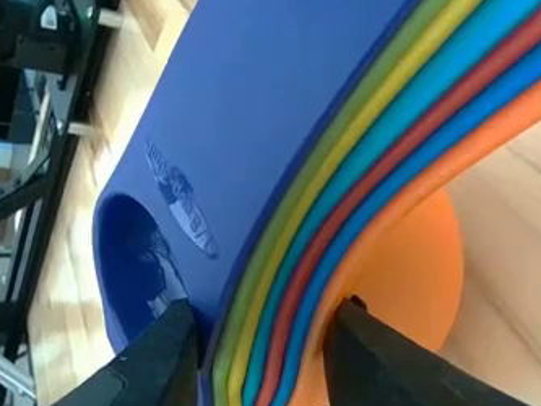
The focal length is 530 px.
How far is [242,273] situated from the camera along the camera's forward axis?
91 mm

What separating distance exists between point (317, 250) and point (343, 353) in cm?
1.8

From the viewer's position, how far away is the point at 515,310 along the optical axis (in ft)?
0.47

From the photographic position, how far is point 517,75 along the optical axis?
7.6cm

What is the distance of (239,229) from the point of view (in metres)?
0.09

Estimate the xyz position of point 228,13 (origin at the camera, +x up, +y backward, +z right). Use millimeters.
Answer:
(31, -88, -7)

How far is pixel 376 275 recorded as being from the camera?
4.73 inches

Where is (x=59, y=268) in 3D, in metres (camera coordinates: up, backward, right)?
(-0.068, -0.521, -0.217)

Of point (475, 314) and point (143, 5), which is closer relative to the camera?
point (475, 314)

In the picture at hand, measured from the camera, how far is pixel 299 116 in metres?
0.08

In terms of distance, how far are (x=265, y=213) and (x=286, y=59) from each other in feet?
0.08

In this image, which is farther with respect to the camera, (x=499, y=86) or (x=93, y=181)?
(x=93, y=181)

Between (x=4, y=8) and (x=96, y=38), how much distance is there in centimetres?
7.8

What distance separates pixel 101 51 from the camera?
1.476 feet

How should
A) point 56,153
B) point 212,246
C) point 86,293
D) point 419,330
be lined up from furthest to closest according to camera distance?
1. point 56,153
2. point 86,293
3. point 419,330
4. point 212,246

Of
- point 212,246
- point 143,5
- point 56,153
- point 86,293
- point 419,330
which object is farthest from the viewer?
point 56,153

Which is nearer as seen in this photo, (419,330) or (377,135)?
(377,135)

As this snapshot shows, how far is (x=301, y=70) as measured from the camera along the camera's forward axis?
0.08m

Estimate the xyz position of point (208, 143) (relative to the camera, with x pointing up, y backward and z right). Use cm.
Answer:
(1.0, -9.3, -1.1)

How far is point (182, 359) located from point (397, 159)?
0.146 ft

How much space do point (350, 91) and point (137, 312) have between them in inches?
3.57

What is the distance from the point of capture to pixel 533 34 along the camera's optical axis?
2.88 inches

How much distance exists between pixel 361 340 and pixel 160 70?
0.986 feet
